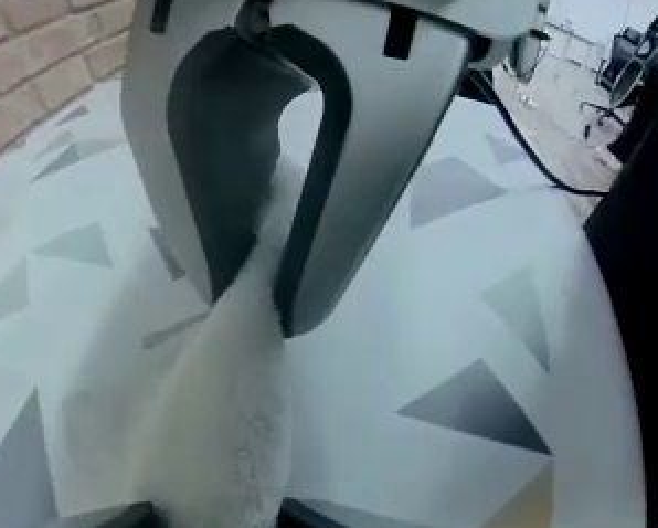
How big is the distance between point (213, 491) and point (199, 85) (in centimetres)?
12.6

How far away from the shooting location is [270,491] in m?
0.08

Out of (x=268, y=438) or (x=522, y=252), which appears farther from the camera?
(x=522, y=252)

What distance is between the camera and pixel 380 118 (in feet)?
0.28

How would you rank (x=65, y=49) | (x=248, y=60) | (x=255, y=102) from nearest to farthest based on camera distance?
(x=248, y=60), (x=255, y=102), (x=65, y=49)

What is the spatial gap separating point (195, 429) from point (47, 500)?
0.282 ft

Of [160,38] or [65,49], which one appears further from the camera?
[65,49]

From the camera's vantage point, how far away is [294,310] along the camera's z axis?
0.343 feet

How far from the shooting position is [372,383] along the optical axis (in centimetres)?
15.1

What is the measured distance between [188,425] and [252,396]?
0.02 metres

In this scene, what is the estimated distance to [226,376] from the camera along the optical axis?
3.86 inches

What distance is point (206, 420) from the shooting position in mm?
90

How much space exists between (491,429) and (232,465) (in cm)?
12.3

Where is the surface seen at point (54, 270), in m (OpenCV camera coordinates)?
(-0.176, -0.004, 0.170)

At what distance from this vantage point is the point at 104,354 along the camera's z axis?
0.14 meters

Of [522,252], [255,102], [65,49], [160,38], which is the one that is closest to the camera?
[160,38]

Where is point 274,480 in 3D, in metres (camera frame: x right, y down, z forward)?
(-0.013, 0.064, 0.085)

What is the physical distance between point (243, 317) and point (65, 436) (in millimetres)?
104

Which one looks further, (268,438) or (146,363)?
(146,363)

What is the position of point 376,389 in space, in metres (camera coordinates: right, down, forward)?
(0.024, 0.056, 0.149)

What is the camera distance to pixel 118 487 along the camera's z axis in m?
0.10

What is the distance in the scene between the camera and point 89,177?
0.25 meters

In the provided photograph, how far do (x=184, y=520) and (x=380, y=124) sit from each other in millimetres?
123
